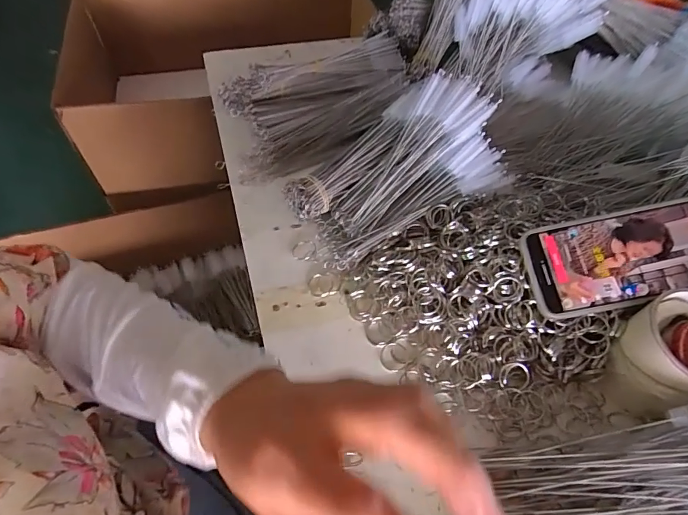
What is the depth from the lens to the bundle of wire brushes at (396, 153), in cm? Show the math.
Edge pixels: (293, 209), (496, 104)
True size across the line of sight ~ 23.9 cm
Size in the image = sqrt((496 - 293)**2 + (209 - 104)**2) = 229 px
Focal length ~ 420 px
Distance from the camera = focal length * true size / size in the image = 420 * 23.9 / 229 = 43.8 cm
